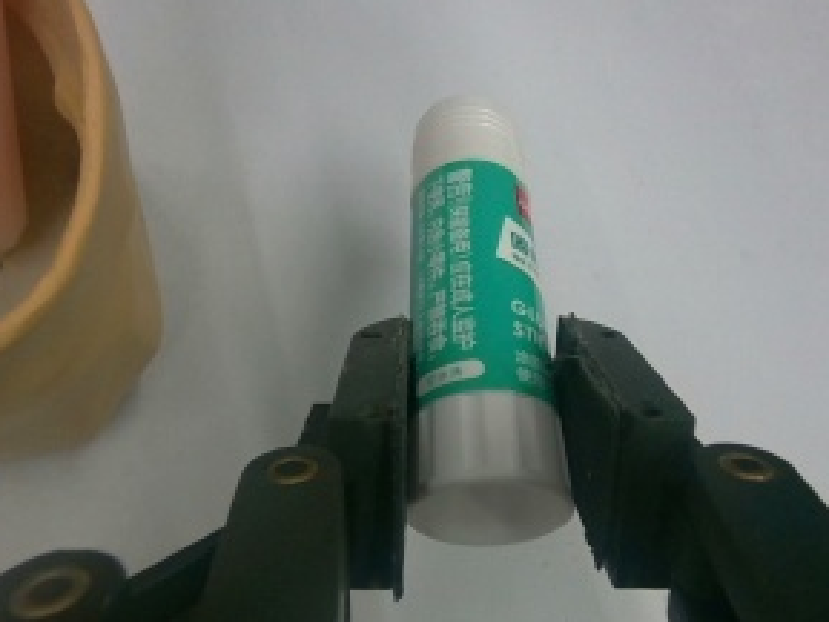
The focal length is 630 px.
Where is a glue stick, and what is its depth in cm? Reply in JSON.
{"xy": [491, 494], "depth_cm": 7.9}
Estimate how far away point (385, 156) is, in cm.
18.1
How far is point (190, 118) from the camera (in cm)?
16.4
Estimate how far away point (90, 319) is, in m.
0.08
